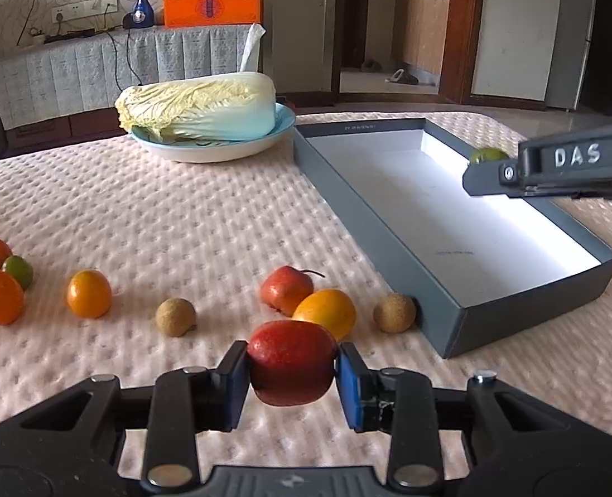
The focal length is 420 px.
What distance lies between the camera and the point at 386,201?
0.390 meters

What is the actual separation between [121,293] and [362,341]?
16.9cm

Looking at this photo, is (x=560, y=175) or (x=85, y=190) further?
(x=85, y=190)

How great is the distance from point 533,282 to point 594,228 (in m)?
0.165

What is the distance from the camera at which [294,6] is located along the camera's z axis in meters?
1.939

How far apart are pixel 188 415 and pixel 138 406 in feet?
0.054

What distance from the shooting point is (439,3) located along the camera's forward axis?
2.685 metres

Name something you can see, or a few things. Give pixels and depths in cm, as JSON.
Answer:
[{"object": "red fruit", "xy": [291, 371], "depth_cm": 13.7}]

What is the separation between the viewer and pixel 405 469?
0.199 ft

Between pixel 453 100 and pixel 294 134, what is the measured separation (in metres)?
2.642

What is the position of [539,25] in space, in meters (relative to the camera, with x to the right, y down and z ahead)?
(1.734, -1.650, 2.402)

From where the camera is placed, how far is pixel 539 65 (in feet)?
8.566

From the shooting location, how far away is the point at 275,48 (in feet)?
6.698

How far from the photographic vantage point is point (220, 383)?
109 mm

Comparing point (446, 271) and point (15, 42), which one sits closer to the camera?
point (446, 271)

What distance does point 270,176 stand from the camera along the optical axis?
1.425 feet

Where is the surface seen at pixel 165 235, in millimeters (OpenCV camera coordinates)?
(-118, -12, 338)

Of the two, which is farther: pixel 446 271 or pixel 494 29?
pixel 494 29
